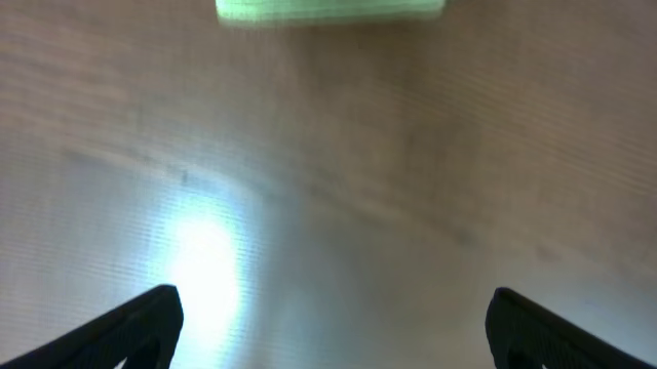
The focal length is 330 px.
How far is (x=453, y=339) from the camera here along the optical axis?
306 millimetres

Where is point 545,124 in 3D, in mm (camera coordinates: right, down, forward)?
(171, -49, 264)

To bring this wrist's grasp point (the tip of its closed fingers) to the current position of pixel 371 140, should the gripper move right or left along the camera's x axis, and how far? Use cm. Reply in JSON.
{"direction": "right", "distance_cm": 3.1}

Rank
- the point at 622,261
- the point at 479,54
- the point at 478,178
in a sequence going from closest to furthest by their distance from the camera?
the point at 479,54, the point at 478,178, the point at 622,261

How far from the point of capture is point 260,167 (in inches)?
9.51

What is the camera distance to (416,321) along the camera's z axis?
0.967ft

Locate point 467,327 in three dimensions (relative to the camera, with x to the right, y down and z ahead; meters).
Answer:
(0.125, 0.131, 0.305)

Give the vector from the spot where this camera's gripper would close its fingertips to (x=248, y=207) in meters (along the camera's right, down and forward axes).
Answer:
(-0.060, -0.017, 0.153)

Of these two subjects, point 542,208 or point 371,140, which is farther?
point 542,208

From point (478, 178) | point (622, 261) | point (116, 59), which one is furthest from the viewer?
point (622, 261)

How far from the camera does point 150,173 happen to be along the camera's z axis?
23.2 centimetres

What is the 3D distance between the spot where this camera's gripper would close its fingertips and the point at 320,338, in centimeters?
21.5

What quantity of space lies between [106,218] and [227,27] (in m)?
0.159

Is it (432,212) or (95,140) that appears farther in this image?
(432,212)

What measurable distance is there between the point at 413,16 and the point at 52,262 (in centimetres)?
31.1

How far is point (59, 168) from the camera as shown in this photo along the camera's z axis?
0.734ft

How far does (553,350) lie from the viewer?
2.63 inches

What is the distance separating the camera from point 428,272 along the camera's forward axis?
0.930 ft

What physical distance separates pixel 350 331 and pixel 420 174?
0.148 metres

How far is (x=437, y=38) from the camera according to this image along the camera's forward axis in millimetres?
235

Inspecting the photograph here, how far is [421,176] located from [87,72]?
0.790ft

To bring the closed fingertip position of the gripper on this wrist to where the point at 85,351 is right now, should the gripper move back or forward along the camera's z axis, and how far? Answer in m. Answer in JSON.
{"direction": "back", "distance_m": 0.035}

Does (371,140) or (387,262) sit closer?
(371,140)

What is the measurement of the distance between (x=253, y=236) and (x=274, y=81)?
115 mm

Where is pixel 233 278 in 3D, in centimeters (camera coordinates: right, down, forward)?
(-7.6, 7.3, 26.1)

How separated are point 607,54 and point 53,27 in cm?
38.8

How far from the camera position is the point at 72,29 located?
205 millimetres
